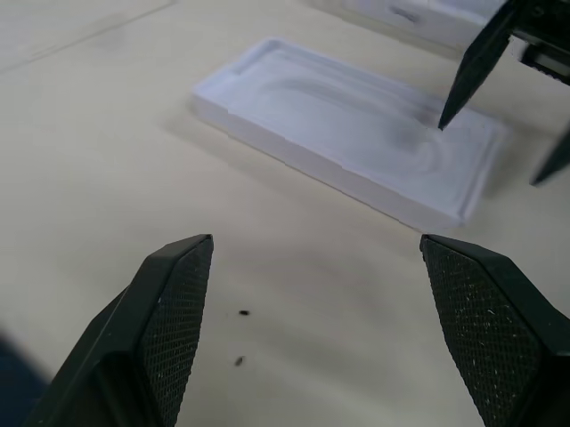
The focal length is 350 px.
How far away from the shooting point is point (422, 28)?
316 millimetres

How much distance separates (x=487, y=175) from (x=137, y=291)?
20.5cm

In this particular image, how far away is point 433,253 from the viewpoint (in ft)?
0.316

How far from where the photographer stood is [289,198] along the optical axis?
7.56 inches

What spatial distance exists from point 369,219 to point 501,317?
0.119 meters

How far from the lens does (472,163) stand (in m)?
0.210

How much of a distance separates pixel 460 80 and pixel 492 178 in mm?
60

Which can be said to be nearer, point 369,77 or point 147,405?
point 147,405

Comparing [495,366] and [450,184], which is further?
[450,184]

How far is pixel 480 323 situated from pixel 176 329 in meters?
0.063

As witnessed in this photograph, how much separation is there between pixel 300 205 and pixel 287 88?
0.110m

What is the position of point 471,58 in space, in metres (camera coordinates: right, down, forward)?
(0.106, -0.089, 0.197)

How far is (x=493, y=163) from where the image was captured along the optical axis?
0.694 feet

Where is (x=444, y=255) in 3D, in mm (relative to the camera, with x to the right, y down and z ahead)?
(41, 10, 89)

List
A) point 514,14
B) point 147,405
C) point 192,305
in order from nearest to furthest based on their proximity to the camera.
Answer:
point 147,405 → point 192,305 → point 514,14

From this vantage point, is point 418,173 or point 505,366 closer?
point 505,366

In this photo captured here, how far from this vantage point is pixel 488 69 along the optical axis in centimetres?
19.9

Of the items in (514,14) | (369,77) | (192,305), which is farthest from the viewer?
(369,77)

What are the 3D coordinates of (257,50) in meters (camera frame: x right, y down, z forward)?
(-0.022, -0.131, 0.276)

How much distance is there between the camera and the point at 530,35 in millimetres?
178

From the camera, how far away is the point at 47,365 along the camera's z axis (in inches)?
5.23

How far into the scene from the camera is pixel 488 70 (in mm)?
200
